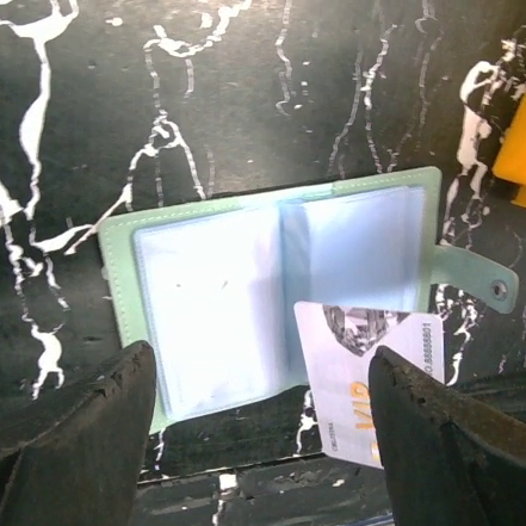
From the tips of the fingers, how far is it to the whitish pocketed card at (342, 330)? 5 cm from the fingertips.
